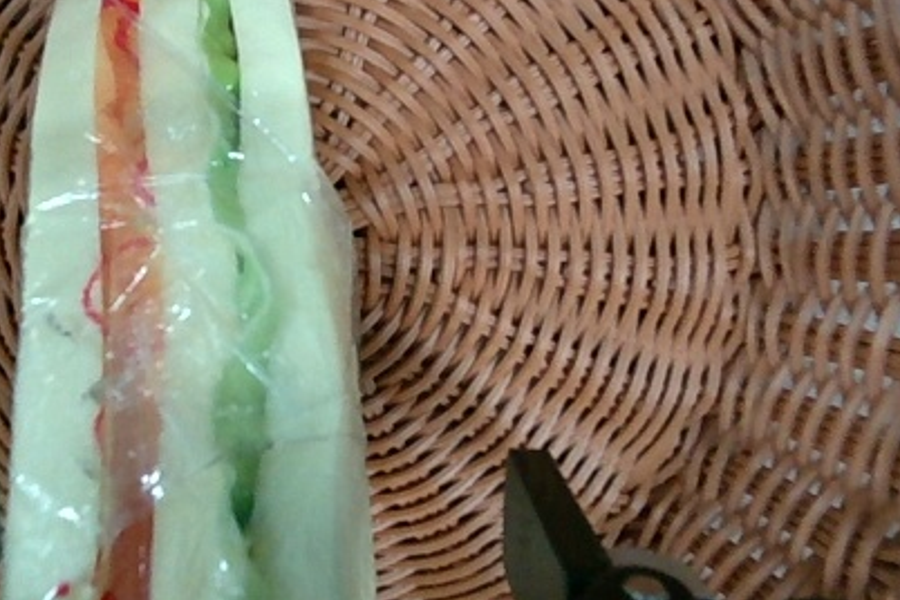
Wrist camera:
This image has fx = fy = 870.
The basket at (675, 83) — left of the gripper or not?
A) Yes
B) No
B)

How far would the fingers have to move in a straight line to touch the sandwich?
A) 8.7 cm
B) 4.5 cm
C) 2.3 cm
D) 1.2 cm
B)

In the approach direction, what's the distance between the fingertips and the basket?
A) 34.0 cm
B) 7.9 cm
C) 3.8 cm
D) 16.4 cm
C)

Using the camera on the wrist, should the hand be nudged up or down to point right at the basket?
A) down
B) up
B)

